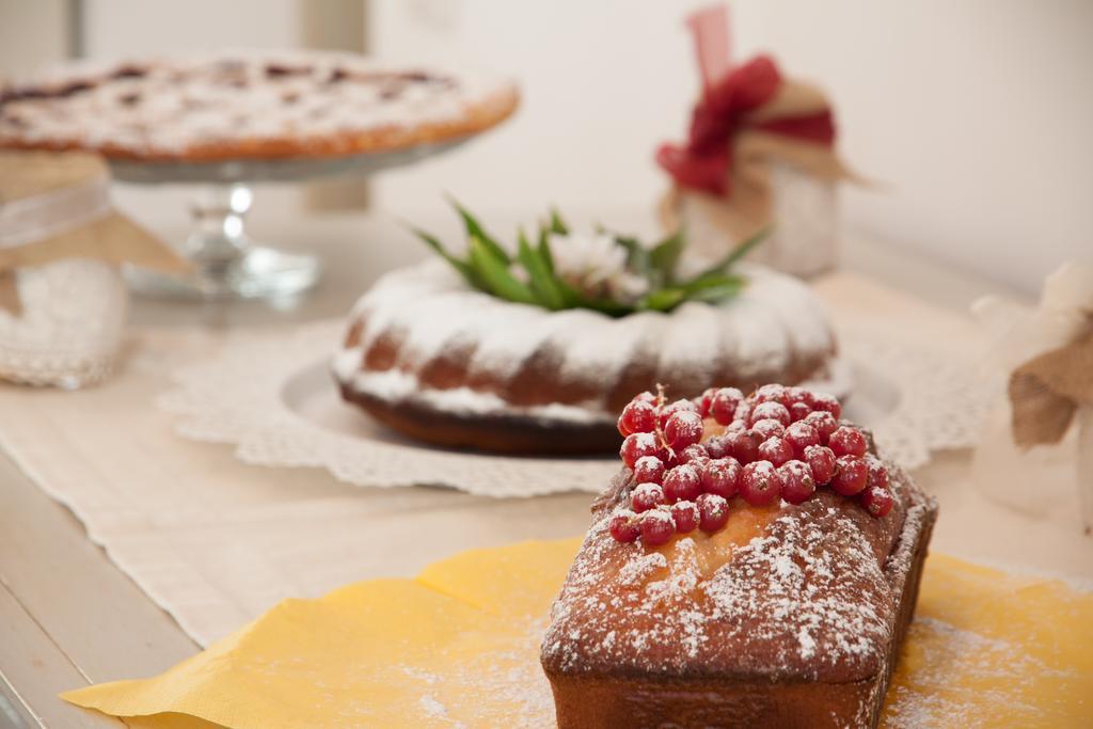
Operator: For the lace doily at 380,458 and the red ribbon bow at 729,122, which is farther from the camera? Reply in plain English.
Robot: The farther one is the red ribbon bow.
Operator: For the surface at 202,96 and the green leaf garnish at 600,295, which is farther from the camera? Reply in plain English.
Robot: The farther one is the surface at 202,96.
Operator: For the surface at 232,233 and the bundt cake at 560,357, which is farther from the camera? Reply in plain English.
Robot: The farther one is the surface at 232,233.
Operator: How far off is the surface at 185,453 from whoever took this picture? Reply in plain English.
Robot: Looks like 1.13 m.
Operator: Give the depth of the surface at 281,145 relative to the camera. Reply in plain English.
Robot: 1.30 m or so.
